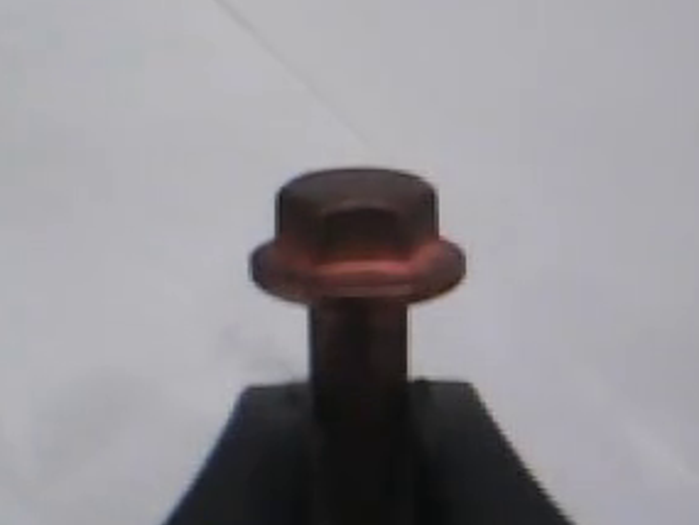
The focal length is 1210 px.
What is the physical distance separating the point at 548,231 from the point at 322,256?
0.55m

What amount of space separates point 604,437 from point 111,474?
0.28m

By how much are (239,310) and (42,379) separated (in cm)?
11.4

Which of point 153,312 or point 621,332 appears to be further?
point 621,332

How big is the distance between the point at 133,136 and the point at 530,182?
20.8 centimetres

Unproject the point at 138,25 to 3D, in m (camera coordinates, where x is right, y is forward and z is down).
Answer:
(-0.112, 0.633, -0.125)

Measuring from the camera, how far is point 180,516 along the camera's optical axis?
92 millimetres

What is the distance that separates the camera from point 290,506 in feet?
0.31

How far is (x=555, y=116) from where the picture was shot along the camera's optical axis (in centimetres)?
61.6

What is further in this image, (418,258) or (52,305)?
(52,305)

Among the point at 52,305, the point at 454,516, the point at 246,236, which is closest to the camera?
the point at 454,516

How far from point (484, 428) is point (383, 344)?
0.038ft

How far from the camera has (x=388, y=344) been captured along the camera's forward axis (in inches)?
4.08

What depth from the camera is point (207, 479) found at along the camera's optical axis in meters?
0.10

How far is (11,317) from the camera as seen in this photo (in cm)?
46.1

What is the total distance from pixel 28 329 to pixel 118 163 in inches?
4.60

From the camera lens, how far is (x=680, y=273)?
0.61 meters

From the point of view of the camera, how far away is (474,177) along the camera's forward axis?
0.65 metres

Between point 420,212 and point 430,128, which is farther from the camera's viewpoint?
point 430,128

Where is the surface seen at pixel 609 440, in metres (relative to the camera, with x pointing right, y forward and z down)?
(0.131, 0.625, 0.089)

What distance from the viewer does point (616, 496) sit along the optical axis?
0.60 meters

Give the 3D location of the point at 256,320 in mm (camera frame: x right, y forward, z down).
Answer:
(-42, 548, 26)

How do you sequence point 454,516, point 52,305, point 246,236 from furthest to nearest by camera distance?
point 246,236 > point 52,305 > point 454,516
